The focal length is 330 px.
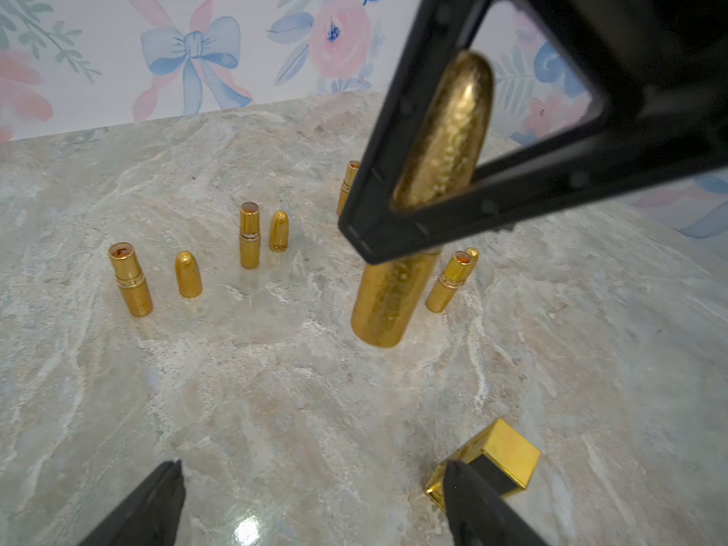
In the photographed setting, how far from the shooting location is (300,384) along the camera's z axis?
246 mm

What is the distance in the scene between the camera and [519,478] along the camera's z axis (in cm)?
16.7

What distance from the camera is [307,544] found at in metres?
0.183

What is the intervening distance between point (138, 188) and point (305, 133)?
256 millimetres

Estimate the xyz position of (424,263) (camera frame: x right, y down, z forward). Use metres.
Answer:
(0.015, -0.002, 0.093)

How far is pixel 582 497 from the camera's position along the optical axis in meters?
0.251

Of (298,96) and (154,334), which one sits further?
(298,96)

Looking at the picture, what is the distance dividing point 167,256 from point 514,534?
31.5 centimetres

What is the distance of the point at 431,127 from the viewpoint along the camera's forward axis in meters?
0.075

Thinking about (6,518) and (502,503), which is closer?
(502,503)

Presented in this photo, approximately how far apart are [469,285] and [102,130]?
1.593ft

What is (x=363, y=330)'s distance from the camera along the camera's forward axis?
0.107 m

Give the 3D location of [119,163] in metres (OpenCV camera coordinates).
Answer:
(-0.291, -0.122, 0.360)

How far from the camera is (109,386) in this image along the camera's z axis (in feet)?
0.670

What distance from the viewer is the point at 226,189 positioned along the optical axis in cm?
37.9

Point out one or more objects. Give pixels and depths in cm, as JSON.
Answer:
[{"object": "hammered gold lipstick", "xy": [391, 300], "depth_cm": 9.8}]

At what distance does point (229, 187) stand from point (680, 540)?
18.53 inches

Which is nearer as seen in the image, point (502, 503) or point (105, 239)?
point (502, 503)
